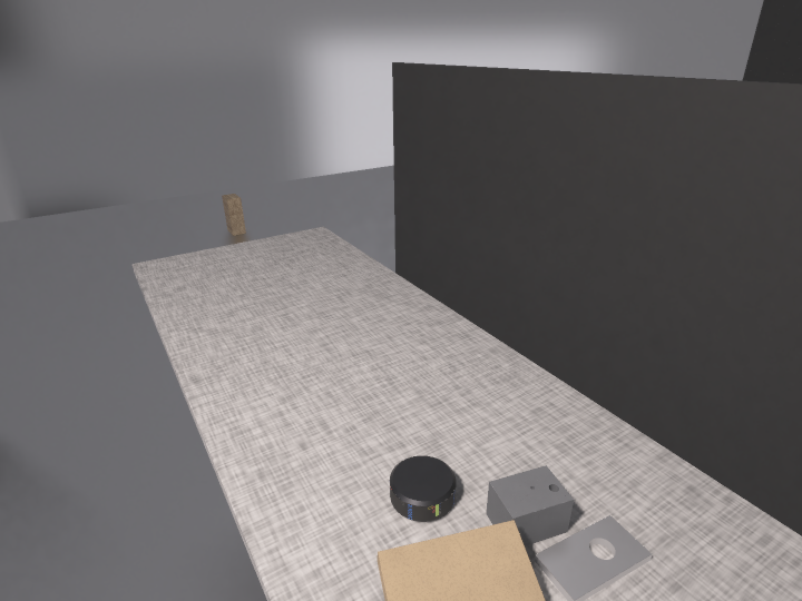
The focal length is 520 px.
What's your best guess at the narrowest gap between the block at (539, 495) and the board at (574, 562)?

about 1.1 cm

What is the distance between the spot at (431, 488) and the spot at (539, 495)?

about 13.0 cm

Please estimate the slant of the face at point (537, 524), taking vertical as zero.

about 0 deg

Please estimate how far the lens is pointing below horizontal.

about 27 deg

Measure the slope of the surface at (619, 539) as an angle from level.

about 0 deg

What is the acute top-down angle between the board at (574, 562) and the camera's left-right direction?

about 27 deg

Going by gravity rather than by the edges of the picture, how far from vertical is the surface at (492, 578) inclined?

about 70 deg

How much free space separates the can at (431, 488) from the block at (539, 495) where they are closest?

about 4.1 cm

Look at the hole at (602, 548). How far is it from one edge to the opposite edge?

about 2.9 cm

